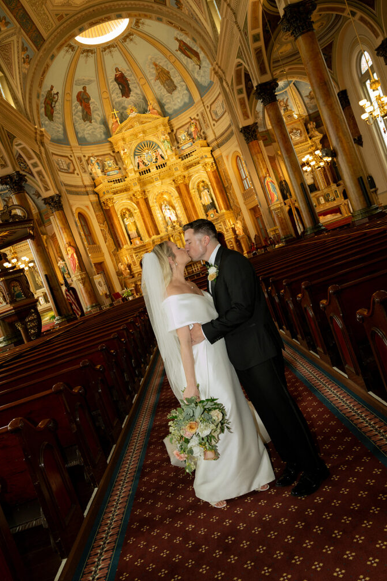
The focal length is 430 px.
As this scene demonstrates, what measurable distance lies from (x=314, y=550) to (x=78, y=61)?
92.7 feet

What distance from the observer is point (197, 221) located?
2621 millimetres

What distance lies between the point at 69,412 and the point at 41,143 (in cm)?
2146

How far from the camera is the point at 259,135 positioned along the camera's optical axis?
22.1 meters

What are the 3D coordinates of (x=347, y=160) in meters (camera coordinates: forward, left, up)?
(9.92, -3.54, 3.00)

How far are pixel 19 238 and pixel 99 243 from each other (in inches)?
620

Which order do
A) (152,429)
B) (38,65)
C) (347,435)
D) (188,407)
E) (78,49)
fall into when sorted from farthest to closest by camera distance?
(78,49), (38,65), (152,429), (347,435), (188,407)

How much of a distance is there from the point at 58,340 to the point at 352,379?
6.55 meters

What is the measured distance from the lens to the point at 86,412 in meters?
3.59

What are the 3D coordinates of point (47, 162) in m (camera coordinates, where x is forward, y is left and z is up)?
(22.38, 7.58, 6.66)

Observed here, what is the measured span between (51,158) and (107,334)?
63.8 feet

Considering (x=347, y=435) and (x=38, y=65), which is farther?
(x=38, y=65)

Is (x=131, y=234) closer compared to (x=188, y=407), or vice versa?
(x=188, y=407)

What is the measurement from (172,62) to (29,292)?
20.7 m

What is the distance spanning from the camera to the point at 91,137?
2777 cm

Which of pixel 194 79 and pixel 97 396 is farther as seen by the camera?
pixel 194 79

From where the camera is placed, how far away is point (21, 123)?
64.3ft

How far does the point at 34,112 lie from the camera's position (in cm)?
2131

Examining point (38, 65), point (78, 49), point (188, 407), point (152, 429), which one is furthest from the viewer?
point (78, 49)

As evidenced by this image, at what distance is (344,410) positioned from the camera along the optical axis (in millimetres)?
3357

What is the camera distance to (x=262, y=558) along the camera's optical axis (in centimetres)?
209

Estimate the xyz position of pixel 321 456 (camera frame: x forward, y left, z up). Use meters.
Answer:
(2.84, -0.84, -1.10)

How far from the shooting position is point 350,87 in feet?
63.4
